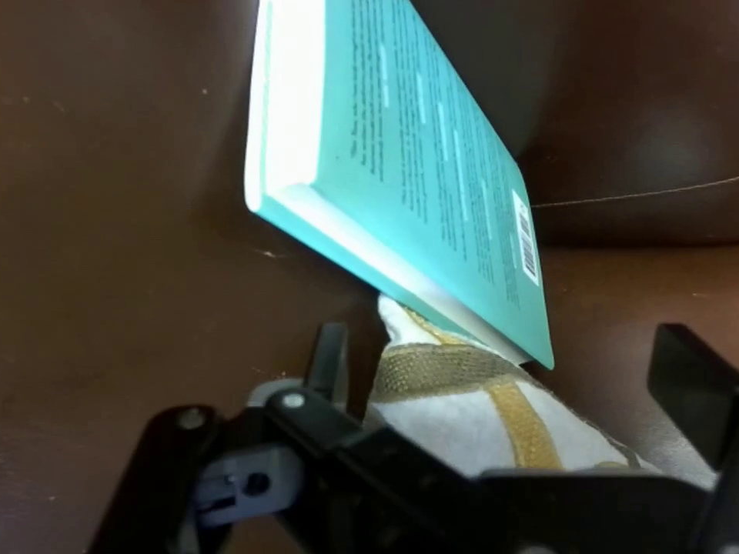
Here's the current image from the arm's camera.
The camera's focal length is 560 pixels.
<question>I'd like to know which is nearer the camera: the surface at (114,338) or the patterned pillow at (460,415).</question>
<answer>The surface at (114,338)</answer>
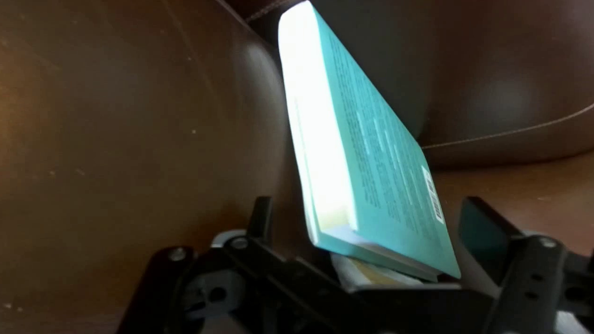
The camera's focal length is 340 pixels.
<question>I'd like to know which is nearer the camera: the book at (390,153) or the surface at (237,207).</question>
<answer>The surface at (237,207)</answer>
